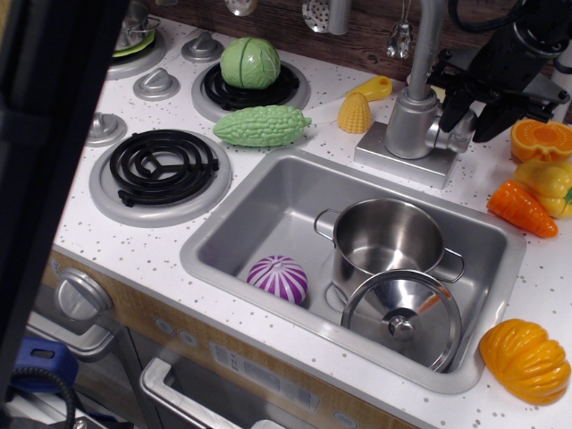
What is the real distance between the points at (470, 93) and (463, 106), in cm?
1.4
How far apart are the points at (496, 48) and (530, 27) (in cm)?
3.9
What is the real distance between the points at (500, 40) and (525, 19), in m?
0.036
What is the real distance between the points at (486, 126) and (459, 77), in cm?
5.2
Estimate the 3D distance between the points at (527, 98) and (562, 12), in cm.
8.6
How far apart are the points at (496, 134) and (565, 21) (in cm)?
11.5
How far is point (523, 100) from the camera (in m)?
0.414
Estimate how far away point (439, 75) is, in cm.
41.7
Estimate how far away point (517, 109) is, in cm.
41.3
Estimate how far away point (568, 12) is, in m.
0.335
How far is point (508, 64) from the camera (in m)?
0.383
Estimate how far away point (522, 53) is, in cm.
37.2
